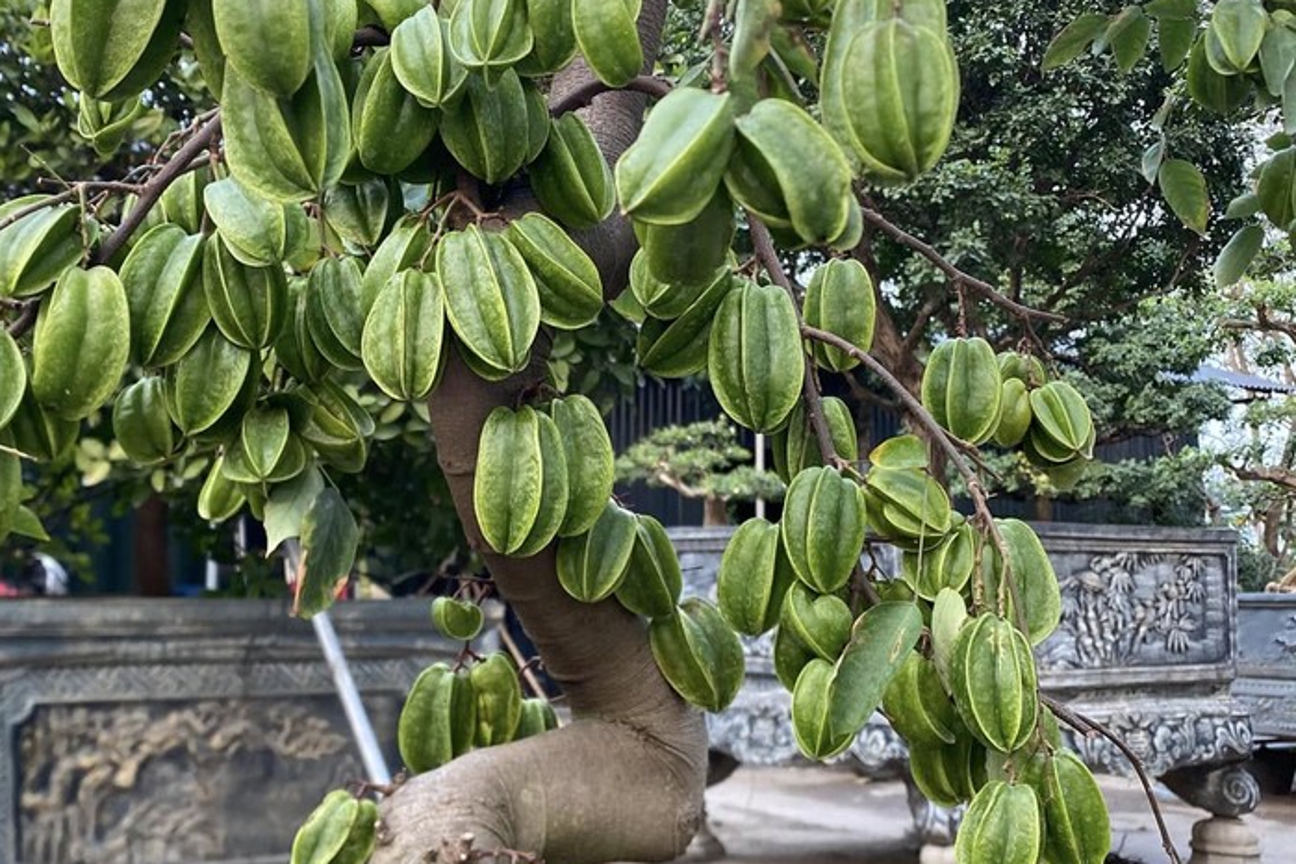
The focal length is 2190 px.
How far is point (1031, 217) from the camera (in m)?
4.052
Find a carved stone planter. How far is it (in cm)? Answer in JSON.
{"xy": [1094, 668], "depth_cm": 455.8}
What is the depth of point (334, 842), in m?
1.888
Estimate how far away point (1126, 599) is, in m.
4.645
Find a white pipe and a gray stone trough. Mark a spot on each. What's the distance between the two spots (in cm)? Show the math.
White pipe: at (343, 683), depth ≈ 309.5 cm
Gray stone trough: at (117, 807), depth ≈ 326.5 cm
Difference across the image ≈ 40.9 cm
Depth difference = 326.5 - 309.5 = 17.0 cm
Total distance = √(difference across the image² + depth difference²) = √(40.9² + 17.0²) = 44.3 cm
